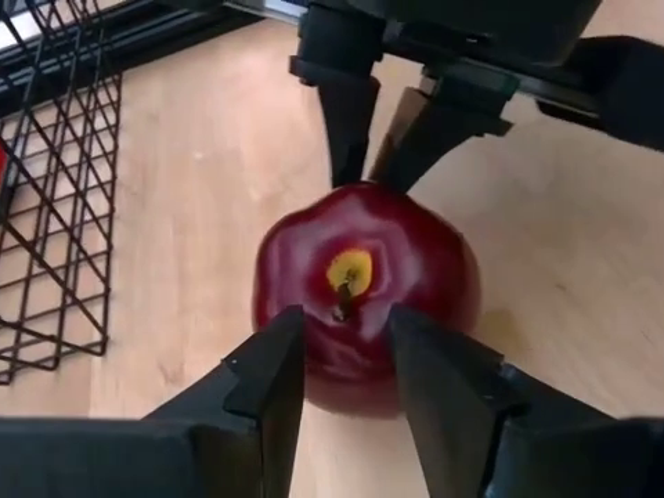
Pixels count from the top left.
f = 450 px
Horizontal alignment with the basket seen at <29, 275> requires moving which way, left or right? Left.
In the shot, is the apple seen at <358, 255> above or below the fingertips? Above.
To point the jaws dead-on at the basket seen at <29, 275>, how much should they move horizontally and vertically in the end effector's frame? Left by 171 millimetres; down by 42 millimetres.
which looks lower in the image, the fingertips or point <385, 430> Point <385, 430>.
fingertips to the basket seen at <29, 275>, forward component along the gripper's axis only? Approximately 136 millimetres.
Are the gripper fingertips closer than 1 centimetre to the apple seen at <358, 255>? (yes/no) No.
